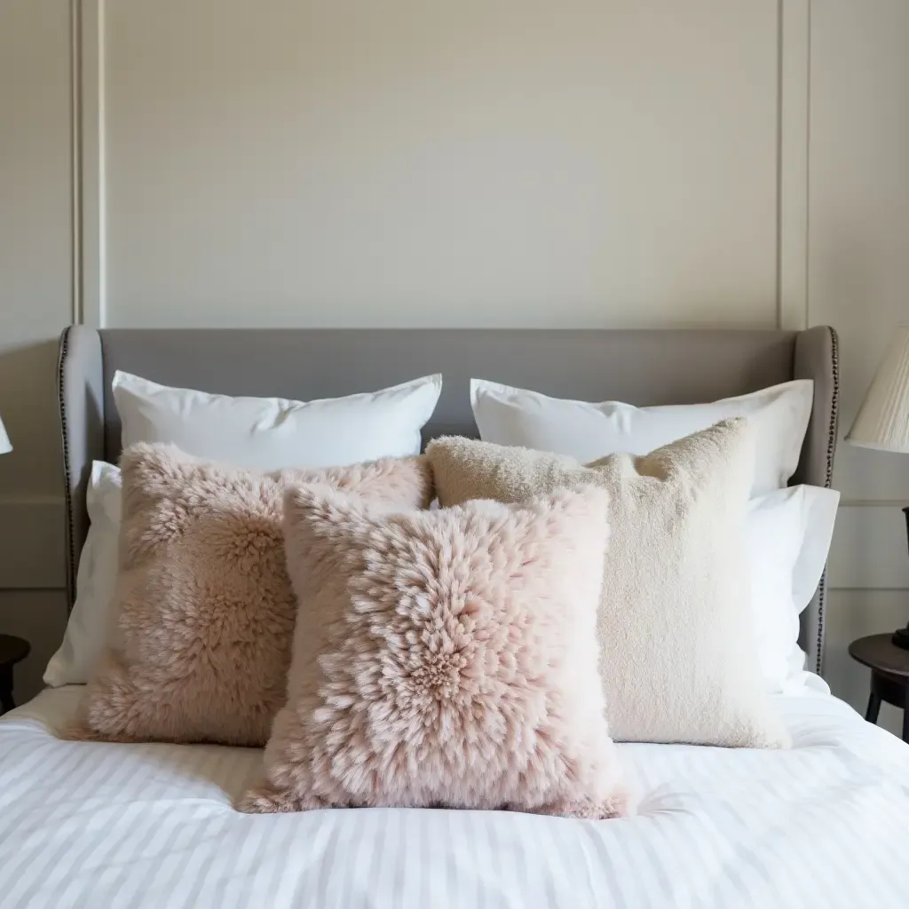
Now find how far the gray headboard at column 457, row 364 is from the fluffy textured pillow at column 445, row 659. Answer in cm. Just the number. 102
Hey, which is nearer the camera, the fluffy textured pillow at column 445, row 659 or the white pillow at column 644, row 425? fluffy textured pillow
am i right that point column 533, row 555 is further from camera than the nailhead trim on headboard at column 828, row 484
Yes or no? No.
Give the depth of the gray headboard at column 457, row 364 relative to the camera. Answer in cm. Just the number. 288
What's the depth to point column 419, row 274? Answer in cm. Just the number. 298
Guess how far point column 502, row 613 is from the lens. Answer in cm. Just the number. 200
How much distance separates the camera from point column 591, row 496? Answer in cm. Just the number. 213
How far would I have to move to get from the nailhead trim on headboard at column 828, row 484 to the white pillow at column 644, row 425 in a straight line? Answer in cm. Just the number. 44
